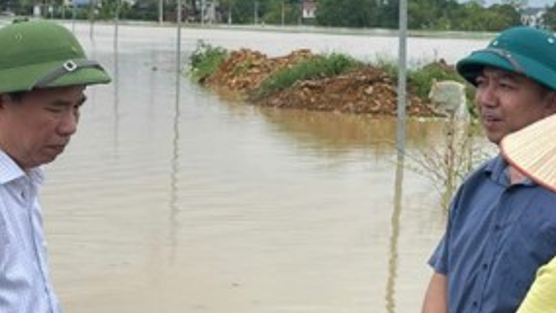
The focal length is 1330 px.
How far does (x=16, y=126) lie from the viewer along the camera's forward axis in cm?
272

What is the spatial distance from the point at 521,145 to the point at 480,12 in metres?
79.3

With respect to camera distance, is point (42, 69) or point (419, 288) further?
point (419, 288)

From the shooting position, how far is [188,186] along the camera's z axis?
15.1 meters

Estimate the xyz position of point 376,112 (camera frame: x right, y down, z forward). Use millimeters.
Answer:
(2072, -920, 27885)

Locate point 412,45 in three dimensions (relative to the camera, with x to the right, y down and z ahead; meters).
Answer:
(7.12, -5.86, 70.78)

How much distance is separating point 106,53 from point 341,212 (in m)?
44.2

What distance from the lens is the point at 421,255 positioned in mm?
10958

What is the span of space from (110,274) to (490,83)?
6.56 meters

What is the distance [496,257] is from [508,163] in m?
0.26

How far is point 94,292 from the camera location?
8791 millimetres

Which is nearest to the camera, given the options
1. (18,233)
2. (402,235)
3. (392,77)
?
(18,233)

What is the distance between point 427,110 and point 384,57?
6.42 metres

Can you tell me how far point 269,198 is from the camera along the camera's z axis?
561 inches

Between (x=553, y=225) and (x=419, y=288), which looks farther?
(x=419, y=288)

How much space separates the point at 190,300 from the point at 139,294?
1.17ft

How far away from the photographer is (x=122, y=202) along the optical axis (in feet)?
44.1

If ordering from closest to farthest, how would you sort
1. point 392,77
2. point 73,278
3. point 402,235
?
point 73,278, point 402,235, point 392,77

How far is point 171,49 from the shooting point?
65349mm

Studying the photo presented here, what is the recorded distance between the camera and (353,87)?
2937 cm

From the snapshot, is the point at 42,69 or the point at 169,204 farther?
the point at 169,204

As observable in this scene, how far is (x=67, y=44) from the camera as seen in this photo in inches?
107

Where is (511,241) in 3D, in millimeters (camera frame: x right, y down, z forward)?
(522, 190, 2956)
